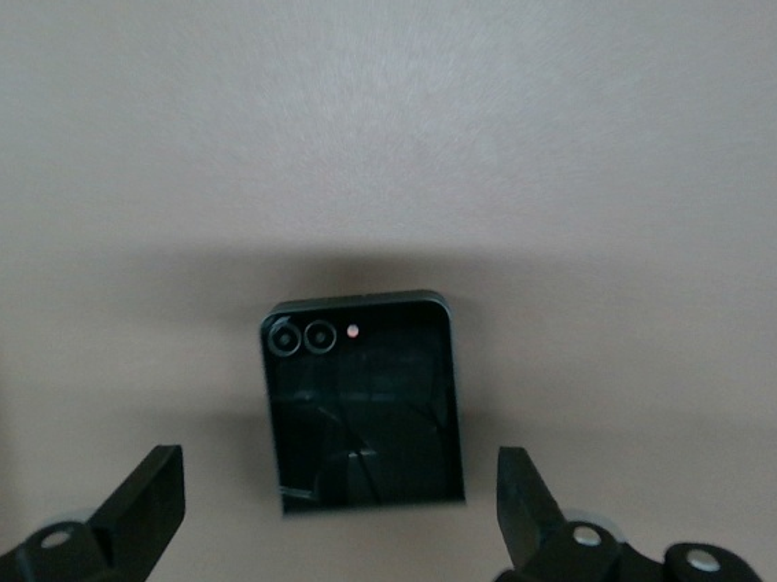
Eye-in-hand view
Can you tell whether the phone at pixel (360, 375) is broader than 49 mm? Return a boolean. True
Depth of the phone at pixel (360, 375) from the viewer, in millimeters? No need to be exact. 189
